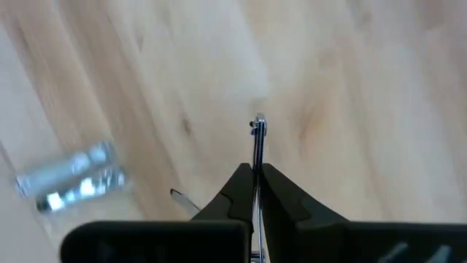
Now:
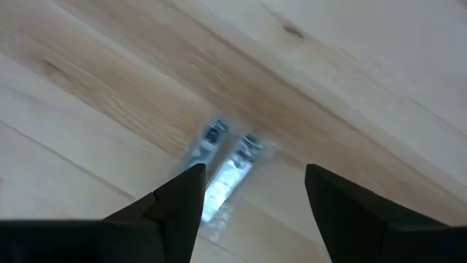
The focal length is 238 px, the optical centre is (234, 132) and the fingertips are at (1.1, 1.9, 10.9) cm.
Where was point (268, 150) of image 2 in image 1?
[126, 187]
